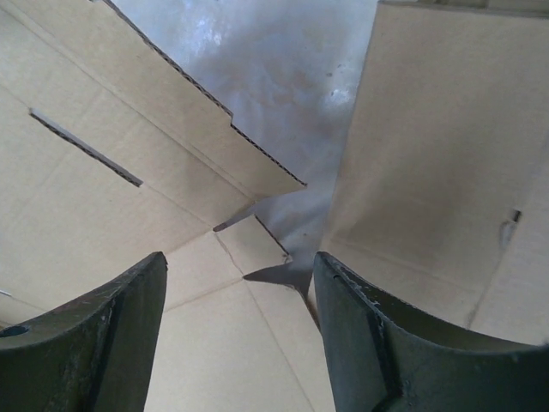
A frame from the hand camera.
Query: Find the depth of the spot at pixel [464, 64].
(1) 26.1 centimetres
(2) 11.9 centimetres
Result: 2
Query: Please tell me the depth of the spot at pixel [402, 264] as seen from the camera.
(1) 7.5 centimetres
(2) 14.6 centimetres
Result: 2
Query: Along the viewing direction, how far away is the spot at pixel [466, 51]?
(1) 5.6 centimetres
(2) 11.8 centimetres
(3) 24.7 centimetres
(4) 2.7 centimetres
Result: 2
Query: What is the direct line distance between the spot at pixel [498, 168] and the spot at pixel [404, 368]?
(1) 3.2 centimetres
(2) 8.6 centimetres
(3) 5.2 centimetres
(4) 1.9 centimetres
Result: 2
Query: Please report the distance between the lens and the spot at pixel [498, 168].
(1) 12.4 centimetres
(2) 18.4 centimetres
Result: 1
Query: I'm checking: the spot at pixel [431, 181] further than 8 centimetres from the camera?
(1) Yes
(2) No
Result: 1
